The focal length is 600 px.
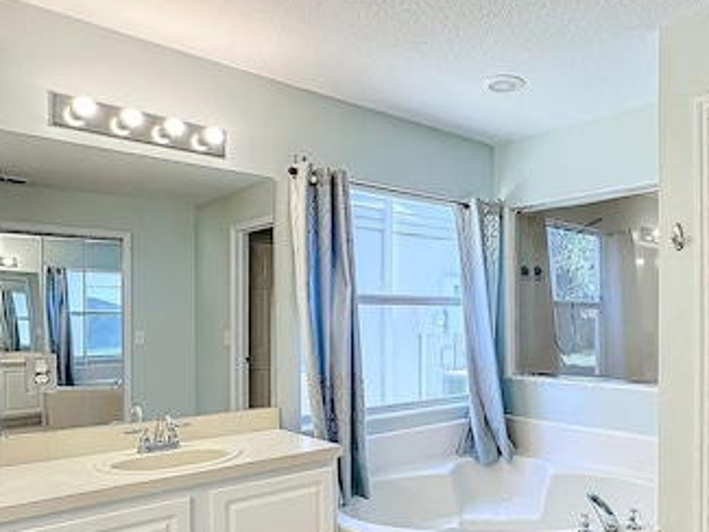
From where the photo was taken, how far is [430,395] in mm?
3585

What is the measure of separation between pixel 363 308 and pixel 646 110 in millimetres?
1849

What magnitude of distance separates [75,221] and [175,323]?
20.7 inches

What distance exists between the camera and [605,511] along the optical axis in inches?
83.8

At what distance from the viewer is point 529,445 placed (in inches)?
133

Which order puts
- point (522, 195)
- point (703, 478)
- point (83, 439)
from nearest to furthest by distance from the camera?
point (703, 478) → point (83, 439) → point (522, 195)

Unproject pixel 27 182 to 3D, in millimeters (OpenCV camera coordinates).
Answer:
(-1120, -278, 2486)

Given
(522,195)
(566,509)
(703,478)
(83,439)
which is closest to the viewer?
(703,478)

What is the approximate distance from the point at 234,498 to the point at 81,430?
2.26ft

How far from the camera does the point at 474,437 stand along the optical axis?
333 centimetres

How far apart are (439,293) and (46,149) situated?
2.08m

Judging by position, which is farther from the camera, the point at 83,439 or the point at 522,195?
the point at 522,195

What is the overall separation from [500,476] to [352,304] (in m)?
1.42

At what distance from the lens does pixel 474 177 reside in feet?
11.9

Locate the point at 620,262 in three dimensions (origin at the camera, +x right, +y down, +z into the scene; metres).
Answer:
(1.55, -0.02, 3.26)

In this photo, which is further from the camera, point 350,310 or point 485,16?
point 350,310

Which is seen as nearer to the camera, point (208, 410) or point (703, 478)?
point (703, 478)

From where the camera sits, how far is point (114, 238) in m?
2.64

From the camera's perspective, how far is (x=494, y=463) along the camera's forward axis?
335cm

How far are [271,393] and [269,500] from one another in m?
0.70

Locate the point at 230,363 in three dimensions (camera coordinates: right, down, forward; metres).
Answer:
(-0.51, 0.44, 2.79)

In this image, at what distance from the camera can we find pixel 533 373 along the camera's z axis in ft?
11.5

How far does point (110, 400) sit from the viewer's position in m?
2.55
